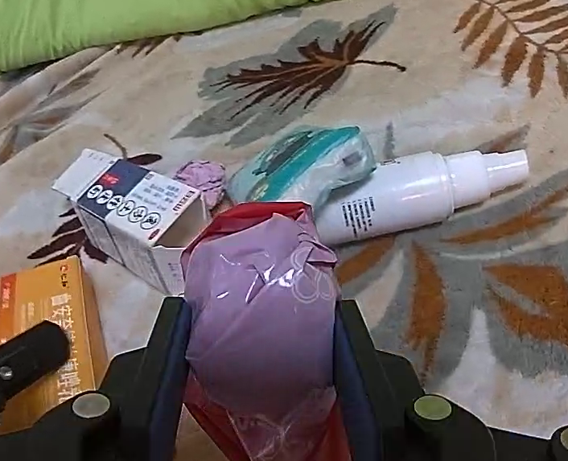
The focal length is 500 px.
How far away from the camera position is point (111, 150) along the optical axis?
0.322 meters

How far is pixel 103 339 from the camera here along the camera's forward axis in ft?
0.717

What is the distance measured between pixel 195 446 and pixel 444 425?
12.2 cm

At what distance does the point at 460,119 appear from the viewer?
240mm

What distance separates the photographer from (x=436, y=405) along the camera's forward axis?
79 mm

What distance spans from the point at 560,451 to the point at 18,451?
0.294 ft

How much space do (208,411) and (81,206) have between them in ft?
0.525

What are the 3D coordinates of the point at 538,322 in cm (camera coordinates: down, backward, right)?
(3.4, -15.9, 9.1)

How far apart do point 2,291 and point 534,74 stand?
0.306 meters

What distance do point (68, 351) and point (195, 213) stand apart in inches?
3.21

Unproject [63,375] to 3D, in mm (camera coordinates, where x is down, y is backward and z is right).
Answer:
(61, -181, -88)

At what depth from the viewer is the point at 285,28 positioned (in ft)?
1.228

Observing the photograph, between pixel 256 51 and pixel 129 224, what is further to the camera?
pixel 256 51

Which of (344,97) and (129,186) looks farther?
(344,97)

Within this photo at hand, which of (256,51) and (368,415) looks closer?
(368,415)

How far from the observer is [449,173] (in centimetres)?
19.2

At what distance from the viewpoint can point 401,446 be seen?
74 mm

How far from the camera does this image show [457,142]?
22.9 cm

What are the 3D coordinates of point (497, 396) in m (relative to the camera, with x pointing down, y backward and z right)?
(0.056, -0.148, 0.071)

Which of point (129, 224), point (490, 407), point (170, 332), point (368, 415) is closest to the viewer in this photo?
point (368, 415)

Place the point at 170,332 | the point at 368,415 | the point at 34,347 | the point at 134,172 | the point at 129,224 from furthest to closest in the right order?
the point at 134,172 → the point at 129,224 → the point at 34,347 → the point at 170,332 → the point at 368,415

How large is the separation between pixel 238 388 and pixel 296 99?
227 millimetres

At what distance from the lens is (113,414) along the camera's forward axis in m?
0.076
